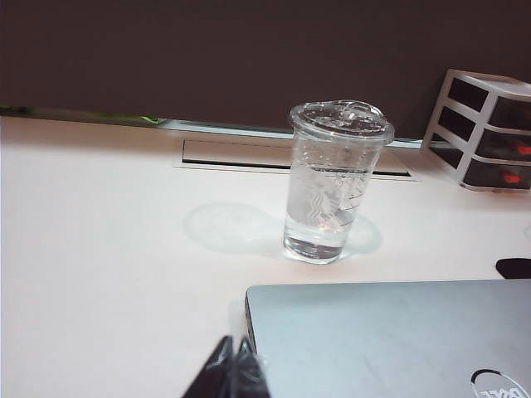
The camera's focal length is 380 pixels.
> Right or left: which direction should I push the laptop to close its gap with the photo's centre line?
Left
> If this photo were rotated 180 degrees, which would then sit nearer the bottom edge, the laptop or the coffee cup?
The coffee cup
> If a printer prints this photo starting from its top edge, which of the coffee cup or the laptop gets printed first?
The coffee cup
